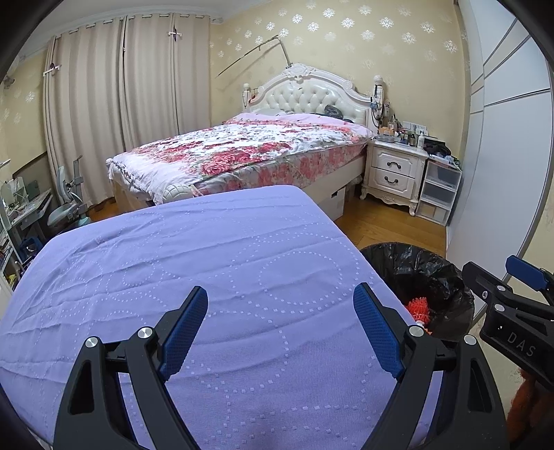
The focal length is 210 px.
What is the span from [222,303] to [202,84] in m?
3.355

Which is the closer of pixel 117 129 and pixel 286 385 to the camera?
pixel 286 385

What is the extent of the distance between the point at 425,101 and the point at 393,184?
94.5 centimetres

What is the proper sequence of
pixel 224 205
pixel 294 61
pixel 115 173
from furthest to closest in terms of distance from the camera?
pixel 294 61 → pixel 115 173 → pixel 224 205

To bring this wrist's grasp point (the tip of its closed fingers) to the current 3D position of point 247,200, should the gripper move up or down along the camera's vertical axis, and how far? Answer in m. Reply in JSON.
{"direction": "up", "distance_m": 0.101}

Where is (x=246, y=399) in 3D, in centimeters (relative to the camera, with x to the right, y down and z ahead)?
(-2.8, 13.8, 13.4)

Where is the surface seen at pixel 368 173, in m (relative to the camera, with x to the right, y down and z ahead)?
(0.769, -0.512, 1.686)

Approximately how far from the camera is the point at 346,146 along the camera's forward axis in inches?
50.72

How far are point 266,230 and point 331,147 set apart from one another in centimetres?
99.3

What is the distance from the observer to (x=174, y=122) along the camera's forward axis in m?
2.391

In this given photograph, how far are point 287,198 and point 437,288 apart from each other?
1.216ft

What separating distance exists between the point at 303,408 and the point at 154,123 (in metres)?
3.071

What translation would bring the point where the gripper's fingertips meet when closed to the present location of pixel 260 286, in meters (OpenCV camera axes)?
(-0.022, 0.028, 0.110)

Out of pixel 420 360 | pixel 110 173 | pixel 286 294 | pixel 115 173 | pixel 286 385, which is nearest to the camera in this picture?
pixel 420 360

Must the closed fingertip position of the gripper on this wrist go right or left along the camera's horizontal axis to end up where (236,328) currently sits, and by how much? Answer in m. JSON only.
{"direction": "left", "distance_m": 0.044}

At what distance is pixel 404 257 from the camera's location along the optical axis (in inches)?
15.77

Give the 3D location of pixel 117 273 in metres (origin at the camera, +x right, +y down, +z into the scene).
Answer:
(-0.252, 0.063, 0.255)

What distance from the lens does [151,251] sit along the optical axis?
0.299 m

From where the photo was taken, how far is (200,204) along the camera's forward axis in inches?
17.02

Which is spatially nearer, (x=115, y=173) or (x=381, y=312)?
(x=381, y=312)

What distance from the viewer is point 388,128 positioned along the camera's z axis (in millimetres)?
1617

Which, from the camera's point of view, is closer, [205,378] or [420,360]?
[420,360]

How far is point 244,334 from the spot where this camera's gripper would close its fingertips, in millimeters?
94

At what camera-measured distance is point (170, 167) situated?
64.9 centimetres

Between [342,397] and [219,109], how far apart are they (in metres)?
3.595

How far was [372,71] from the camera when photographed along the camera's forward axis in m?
1.508

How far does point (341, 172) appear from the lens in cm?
137.4
